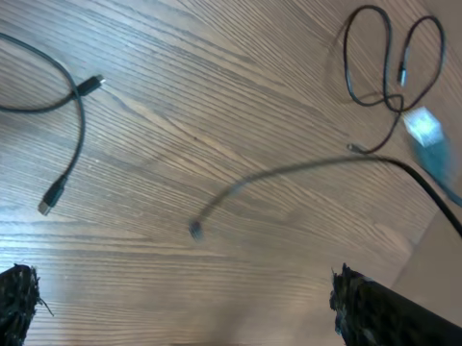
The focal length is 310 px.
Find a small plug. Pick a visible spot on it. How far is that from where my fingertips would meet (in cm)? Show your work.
Where the fingertips would meet: at (186, 283), depth ≈ 9.5 cm
Small plug: at (52, 195), depth ≈ 35.9 cm
Forward = object depth - fingertip depth = 35.9 - 9.5 = 26.4 cm
Right of the fingertips ≈ -15.7 cm
Down from the fingertips ≈ -0.8 cm
Distance = sqrt(forward^2 + right^2 + down^2) = sqrt(26.4^2 + (-15.7)^2 + (-0.8)^2) = 30.7 cm
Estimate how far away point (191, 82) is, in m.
0.393
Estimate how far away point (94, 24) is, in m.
0.322
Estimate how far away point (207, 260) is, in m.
0.512
